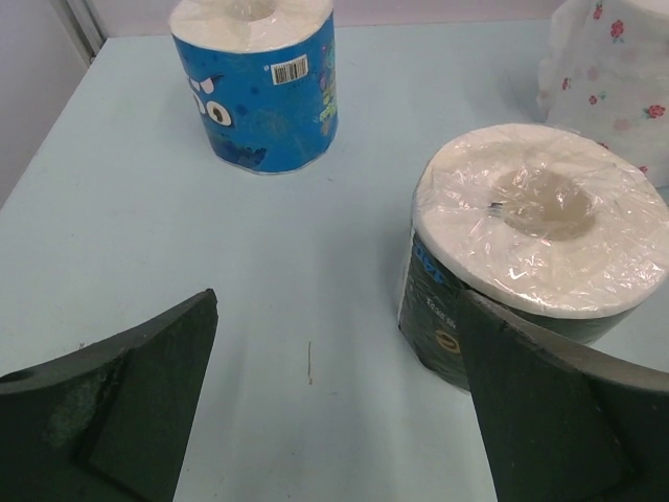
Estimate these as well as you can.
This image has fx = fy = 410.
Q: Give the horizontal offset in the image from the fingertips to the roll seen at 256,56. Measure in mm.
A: left 46 mm
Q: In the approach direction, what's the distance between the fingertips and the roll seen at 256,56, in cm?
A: roughly 16.5 cm
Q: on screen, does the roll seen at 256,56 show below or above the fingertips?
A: above
